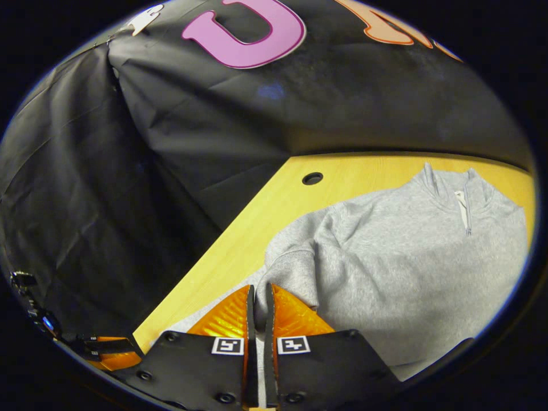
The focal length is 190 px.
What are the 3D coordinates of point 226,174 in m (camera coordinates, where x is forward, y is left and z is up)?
(0.570, 0.151, 0.115)

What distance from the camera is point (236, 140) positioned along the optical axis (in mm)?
503

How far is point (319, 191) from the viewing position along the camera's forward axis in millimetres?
383

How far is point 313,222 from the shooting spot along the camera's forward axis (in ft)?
0.84

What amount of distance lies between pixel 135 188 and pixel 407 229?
76.5cm

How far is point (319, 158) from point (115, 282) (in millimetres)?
830

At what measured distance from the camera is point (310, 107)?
370 millimetres

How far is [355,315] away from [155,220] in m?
0.68

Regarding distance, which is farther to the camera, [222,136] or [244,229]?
[222,136]

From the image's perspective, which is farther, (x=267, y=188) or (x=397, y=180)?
(x=267, y=188)

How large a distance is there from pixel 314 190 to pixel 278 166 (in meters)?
0.18

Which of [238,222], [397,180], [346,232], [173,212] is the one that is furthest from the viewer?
[173,212]

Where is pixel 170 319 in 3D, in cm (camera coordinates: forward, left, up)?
(22.9, 18.3, -23.5)

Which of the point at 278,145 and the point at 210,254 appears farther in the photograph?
the point at 278,145

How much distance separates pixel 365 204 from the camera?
0.914ft

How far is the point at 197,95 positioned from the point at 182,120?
114 mm

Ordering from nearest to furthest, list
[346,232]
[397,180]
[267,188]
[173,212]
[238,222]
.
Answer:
[346,232], [397,180], [238,222], [267,188], [173,212]

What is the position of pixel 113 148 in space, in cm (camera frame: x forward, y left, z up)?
(44.3, 57.9, 24.8)

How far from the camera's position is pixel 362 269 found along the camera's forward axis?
184 mm

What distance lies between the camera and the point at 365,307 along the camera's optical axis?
0.473 ft

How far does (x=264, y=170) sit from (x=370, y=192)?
1.074 ft

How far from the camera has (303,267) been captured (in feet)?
0.53

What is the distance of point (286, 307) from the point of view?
0.328ft
